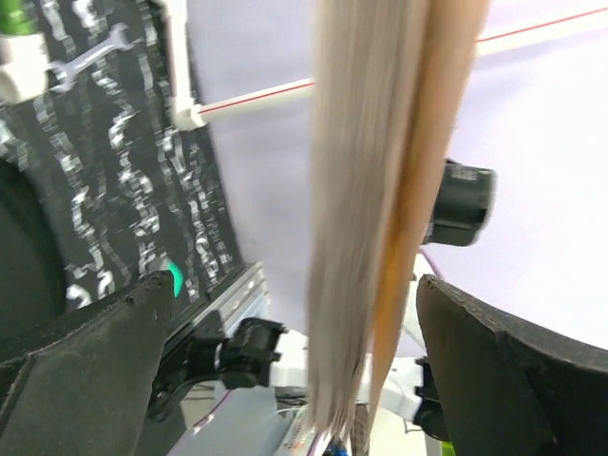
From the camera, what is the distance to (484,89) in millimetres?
636

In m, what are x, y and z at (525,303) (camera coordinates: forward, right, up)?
(0.717, 0.388, -0.132)

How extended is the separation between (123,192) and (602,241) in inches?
28.22

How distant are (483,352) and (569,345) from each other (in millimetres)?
19

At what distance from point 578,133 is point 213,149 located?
0.590m

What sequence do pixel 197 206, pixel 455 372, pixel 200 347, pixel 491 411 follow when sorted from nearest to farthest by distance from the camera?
pixel 491 411 < pixel 455 372 < pixel 200 347 < pixel 197 206

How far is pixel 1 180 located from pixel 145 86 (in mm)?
327

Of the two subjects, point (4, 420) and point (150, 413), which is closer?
point (4, 420)

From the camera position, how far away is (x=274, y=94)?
0.586 m

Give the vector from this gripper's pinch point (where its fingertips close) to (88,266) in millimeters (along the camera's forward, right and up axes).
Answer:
(308, -238, -24)

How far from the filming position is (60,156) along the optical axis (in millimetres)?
437

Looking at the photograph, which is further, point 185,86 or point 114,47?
point 185,86

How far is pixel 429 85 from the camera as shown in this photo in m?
0.099

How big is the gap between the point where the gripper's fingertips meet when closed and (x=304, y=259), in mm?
677

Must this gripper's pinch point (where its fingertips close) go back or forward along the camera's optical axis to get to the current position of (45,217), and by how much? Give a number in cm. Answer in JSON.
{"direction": "forward", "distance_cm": 18.0}

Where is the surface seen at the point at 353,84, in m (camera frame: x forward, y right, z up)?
(0.098, 0.012, 0.034)

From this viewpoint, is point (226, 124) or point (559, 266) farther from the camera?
point (226, 124)

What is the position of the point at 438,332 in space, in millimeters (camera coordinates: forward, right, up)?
(125, 41, -32)

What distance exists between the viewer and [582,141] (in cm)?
61.4

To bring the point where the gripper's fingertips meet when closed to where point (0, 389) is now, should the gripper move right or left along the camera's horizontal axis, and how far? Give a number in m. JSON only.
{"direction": "left", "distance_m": 0.043}

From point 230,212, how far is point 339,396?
2.150 ft

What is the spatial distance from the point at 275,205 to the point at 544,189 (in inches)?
18.28

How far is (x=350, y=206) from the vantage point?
113 millimetres

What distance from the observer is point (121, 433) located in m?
0.105

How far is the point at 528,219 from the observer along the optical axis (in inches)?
26.40

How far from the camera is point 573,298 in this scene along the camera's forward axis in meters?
0.689

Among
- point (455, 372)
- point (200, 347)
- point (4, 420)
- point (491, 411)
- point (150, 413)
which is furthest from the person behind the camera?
point (200, 347)
